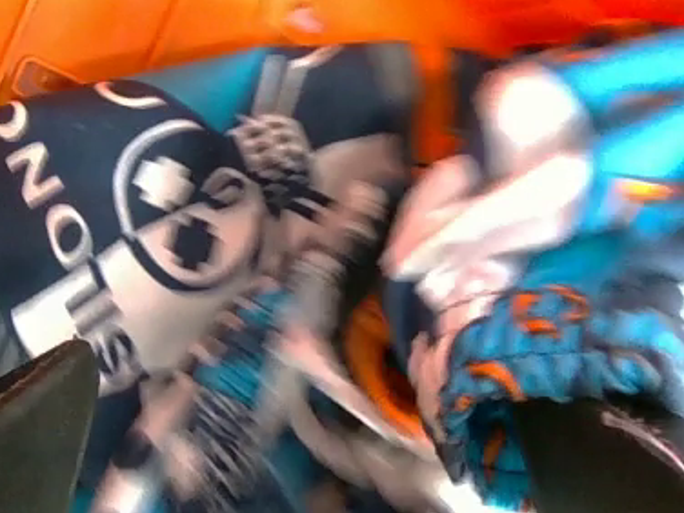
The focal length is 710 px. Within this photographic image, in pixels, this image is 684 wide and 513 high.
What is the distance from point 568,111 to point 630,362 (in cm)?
4.7

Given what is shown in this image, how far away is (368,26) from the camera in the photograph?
0.217 meters

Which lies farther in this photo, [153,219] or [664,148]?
[153,219]

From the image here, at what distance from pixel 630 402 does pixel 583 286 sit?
0.020 m

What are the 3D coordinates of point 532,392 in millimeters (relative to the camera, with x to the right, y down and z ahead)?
(29, 21, 109)

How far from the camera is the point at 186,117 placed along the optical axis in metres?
0.175

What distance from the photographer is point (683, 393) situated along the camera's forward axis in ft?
0.346

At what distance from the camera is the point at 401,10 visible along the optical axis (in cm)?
21.9

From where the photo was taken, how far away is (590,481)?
0.109 m

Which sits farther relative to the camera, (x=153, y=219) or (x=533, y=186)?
(x=153, y=219)

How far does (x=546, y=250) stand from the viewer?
0.123 metres

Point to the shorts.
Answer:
(273, 284)

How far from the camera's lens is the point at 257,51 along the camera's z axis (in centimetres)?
18.9

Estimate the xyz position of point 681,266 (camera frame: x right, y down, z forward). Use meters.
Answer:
(0.057, 0.002, 0.121)

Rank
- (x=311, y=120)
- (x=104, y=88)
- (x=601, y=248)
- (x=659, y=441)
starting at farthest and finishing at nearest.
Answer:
(x=311, y=120)
(x=104, y=88)
(x=601, y=248)
(x=659, y=441)

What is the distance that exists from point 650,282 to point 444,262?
0.033 m

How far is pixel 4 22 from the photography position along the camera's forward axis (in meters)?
0.168

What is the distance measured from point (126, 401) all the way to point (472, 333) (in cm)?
9.8
